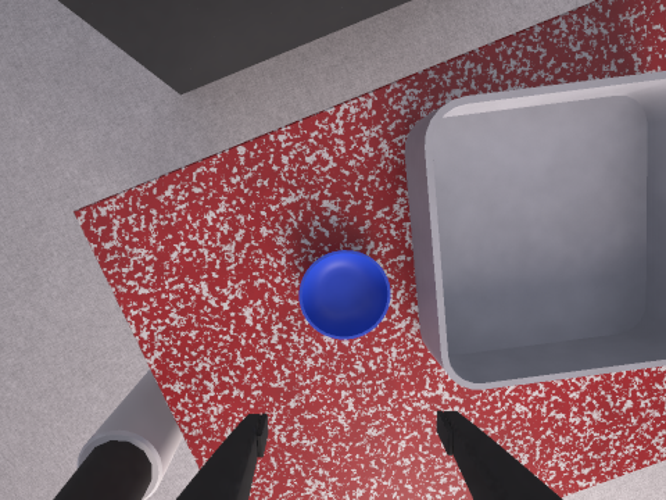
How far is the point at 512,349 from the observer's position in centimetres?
42.8

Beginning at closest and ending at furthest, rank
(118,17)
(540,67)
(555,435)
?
(540,67), (555,435), (118,17)

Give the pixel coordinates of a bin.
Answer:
(566, 228)

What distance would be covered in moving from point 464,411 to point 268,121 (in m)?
0.963

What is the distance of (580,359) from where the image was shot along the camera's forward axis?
1.288ft

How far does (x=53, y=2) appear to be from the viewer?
3.465 ft

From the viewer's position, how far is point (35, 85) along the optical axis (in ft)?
3.557

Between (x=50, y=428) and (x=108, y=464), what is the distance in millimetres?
1199

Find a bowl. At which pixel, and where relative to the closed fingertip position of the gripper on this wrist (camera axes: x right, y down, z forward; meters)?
[344,295], offset (0.004, -0.025, 0.244)

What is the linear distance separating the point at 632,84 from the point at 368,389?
1.218 ft

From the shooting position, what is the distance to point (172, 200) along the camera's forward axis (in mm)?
384

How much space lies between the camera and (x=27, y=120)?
109.6 centimetres

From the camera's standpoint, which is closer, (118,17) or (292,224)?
(292,224)

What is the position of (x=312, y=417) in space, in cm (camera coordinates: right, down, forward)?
(-2.3, 18.5, 43.0)

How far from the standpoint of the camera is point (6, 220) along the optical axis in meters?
1.133

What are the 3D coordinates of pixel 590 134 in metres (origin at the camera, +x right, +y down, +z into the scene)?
(0.256, -0.115, 0.402)

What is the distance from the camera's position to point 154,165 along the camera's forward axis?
45.00 inches

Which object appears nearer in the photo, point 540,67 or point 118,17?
point 540,67

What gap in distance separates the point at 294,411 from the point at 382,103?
33.6 centimetres
